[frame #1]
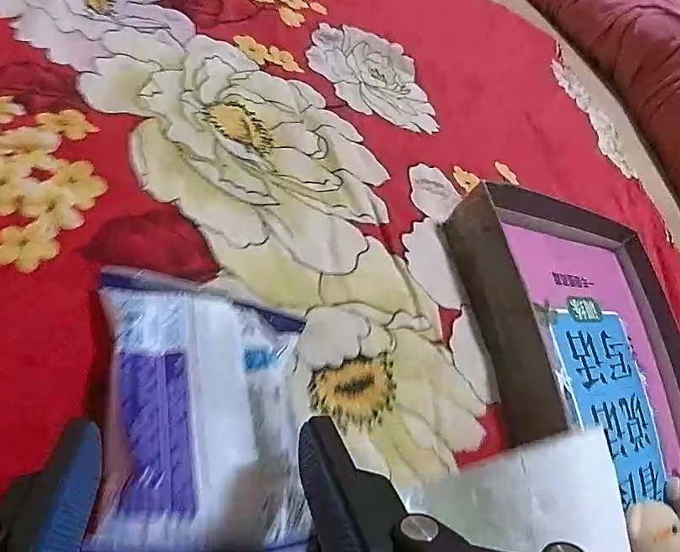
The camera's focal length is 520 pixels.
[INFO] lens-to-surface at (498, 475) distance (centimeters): 15.0
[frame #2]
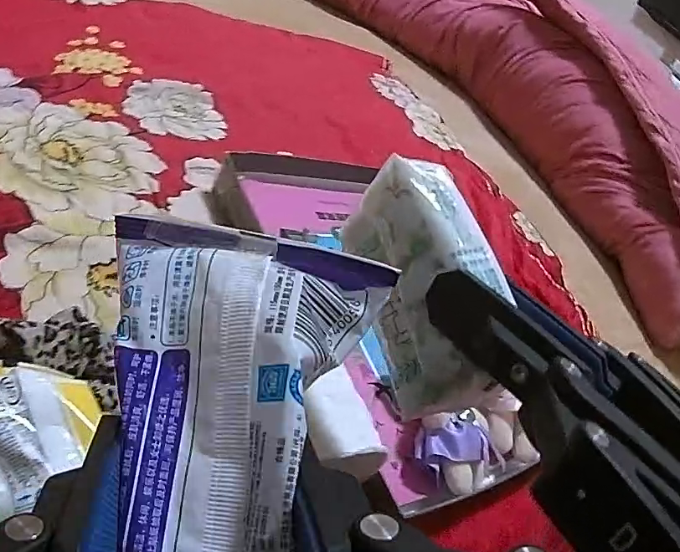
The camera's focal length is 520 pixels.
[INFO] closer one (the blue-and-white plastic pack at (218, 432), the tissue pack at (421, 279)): blue-and-white plastic pack
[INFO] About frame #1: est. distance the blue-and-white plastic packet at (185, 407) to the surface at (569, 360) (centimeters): 24.6
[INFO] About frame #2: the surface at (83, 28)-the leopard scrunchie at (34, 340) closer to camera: leopard scrunchie at (34, 340)
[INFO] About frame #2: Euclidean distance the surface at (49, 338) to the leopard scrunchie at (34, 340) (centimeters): 1.2
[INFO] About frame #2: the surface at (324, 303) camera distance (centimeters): 12.2
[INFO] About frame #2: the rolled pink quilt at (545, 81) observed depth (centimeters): 83.9
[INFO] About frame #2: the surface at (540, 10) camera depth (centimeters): 94.7
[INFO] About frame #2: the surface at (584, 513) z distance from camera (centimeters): 8.1
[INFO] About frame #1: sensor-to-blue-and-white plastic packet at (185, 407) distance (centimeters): 13.6
